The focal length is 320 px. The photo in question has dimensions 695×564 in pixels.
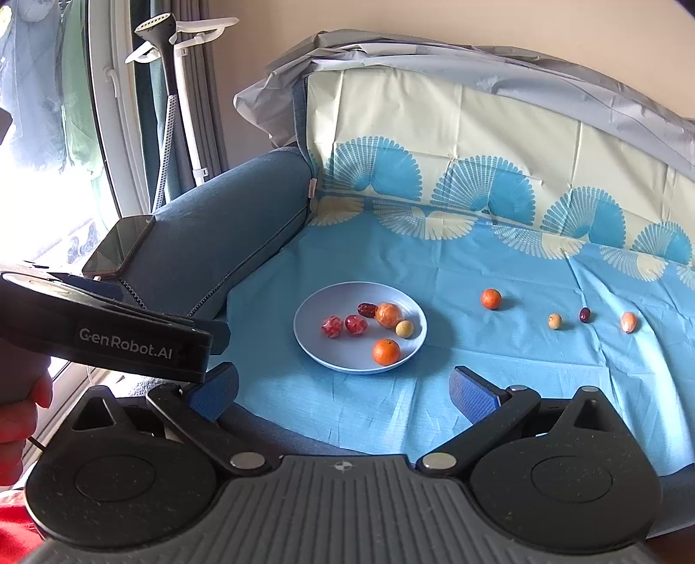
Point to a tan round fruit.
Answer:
[554, 321]

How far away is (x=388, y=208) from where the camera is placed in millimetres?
823

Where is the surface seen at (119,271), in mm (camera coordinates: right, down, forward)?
(-301, -26, 359)

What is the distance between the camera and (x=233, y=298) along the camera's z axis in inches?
21.47

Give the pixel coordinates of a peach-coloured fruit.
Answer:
(628,321)

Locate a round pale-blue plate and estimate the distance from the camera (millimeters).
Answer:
[313,342], 462 millimeters

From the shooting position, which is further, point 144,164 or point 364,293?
point 144,164

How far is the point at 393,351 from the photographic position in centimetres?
42.5

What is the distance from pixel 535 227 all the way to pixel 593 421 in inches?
31.45

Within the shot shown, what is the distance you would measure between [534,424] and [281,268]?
0.599 metres

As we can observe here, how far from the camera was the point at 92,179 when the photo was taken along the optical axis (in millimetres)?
1154

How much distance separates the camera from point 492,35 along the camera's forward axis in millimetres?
626

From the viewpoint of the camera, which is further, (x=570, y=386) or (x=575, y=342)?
(x=575, y=342)

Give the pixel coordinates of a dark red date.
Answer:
[584, 315]

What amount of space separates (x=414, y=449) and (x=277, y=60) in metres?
0.935

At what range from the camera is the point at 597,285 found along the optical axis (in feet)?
1.782

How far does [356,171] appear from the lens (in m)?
0.805

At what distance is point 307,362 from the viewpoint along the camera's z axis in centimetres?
44.2

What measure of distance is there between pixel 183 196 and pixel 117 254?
23.2 cm

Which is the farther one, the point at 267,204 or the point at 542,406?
the point at 267,204

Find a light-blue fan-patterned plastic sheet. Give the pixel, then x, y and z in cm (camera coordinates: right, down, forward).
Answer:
(542, 369), at (29.2, 11.6, 40.8)

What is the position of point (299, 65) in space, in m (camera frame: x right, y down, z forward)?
(-0.122, -0.603, 0.712)
